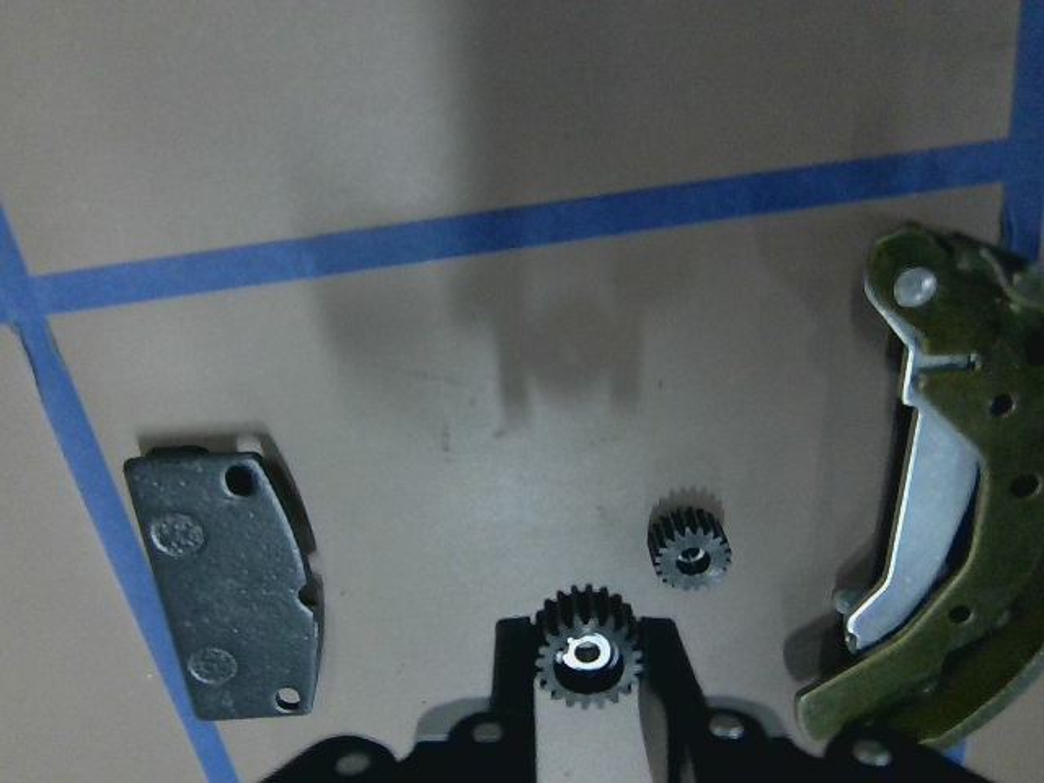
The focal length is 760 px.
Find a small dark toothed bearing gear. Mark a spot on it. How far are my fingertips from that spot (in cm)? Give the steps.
Where the fingertips would meet: pixel (585, 665), depth: about 16.0 cm
Small dark toothed bearing gear: pixel (596, 615), depth: about 14.7 cm
Ahead = object depth - fingertip depth = 14.7 - 16.0 = -1.3 cm
Right of the fingertips: about 0.1 cm
Down from the fingertips: about -1.4 cm
Total distance = sqrt(ahead^2 + right^2 + down^2) = sqrt((-1.3)^2 + 0.1^2 + (-1.4)^2) = 1.9 cm
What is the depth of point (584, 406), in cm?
19.8
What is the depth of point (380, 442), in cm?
20.0
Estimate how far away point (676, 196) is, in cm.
17.7
